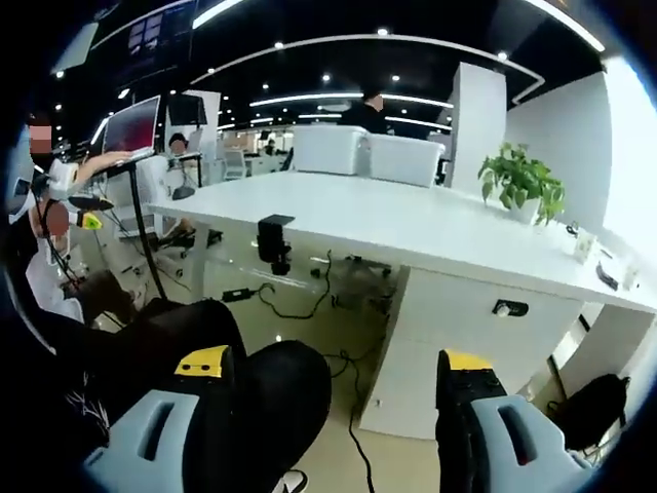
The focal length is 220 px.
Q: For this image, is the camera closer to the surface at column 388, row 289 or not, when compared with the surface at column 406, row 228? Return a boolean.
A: False
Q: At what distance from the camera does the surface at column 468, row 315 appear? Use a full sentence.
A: The distance between the lens and the surface at column 468, row 315 is 298mm.
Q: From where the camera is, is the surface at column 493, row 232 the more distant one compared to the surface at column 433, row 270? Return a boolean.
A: True
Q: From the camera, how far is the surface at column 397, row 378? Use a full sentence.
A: The surface at column 397, row 378 appears at a camera distance of 401mm.
